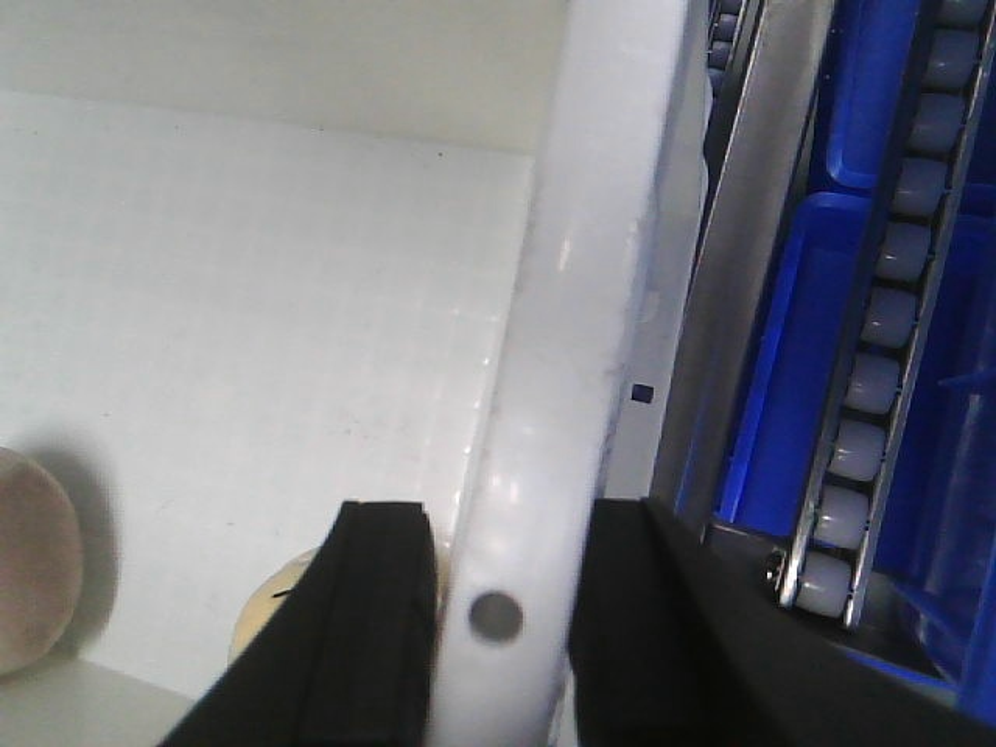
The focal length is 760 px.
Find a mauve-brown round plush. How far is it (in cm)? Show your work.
Pixel: (39, 528)
Edge pixels: (41, 467), (41, 655)
Apparent span = 655 - 467 = 188 px
Real span ≈ 8.0 cm
Depth = focal length · real span / apparent span = 760 · 8.0 / 188 = 32.3 cm
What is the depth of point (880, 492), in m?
0.389
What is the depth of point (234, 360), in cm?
35.5
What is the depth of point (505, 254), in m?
0.329
